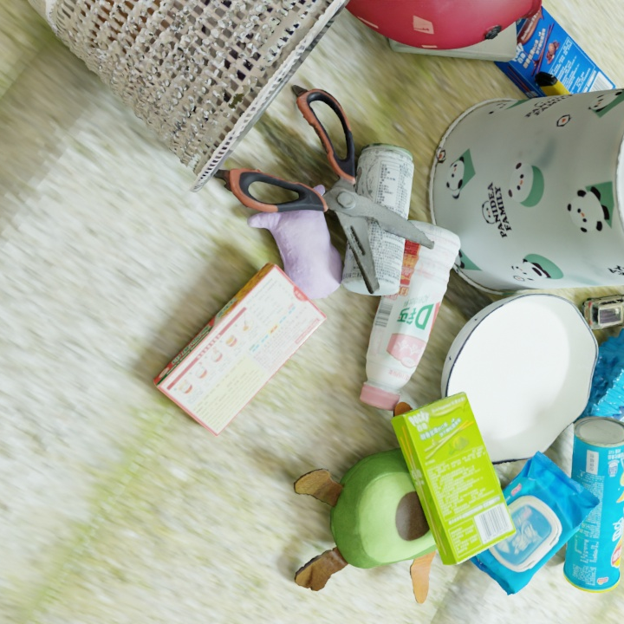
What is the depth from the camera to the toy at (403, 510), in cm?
83.9
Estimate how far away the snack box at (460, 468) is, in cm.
81.0
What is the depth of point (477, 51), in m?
0.848
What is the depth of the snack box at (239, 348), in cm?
75.3
